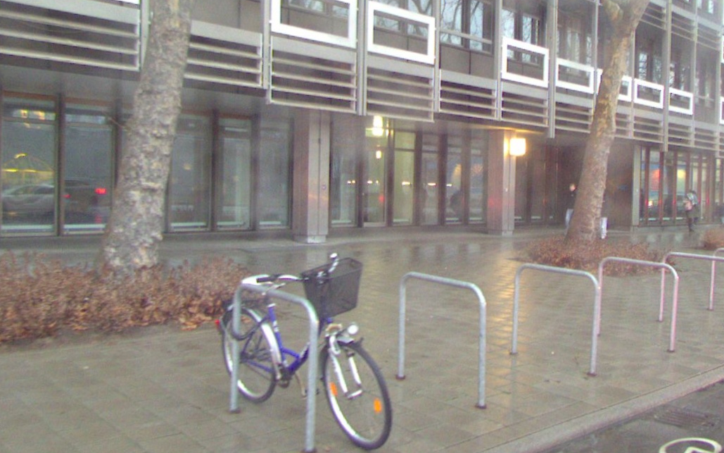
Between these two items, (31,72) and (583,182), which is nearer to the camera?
(31,72)

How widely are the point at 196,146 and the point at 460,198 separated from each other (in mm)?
11525

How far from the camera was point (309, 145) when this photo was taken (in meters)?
16.4

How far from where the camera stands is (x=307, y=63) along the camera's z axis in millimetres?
14429

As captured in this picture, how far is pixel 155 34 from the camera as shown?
815cm

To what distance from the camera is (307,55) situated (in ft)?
51.8

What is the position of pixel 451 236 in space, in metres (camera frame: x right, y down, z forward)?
(2.52, 0.26, 19.50)

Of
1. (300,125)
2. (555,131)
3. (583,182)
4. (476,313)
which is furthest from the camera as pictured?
(555,131)

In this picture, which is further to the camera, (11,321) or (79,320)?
(79,320)

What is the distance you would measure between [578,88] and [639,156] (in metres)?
4.77

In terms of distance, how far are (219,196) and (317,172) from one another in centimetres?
463

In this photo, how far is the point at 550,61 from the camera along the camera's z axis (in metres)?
20.2

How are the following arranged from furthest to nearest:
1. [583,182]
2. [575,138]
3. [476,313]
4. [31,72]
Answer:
[575,138]
[583,182]
[31,72]
[476,313]

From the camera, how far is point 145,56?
816cm

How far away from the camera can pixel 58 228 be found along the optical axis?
15553mm

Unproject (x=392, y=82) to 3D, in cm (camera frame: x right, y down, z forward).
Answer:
(79, -348, 1746)

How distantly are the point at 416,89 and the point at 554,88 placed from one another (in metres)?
4.71

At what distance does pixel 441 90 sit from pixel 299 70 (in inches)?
186

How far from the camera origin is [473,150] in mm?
27449

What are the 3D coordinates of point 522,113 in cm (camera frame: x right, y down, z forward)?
(493, -334, 2112)

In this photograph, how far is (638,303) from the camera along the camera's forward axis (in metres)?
9.68

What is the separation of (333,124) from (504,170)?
18.0ft

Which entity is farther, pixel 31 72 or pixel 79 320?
pixel 31 72
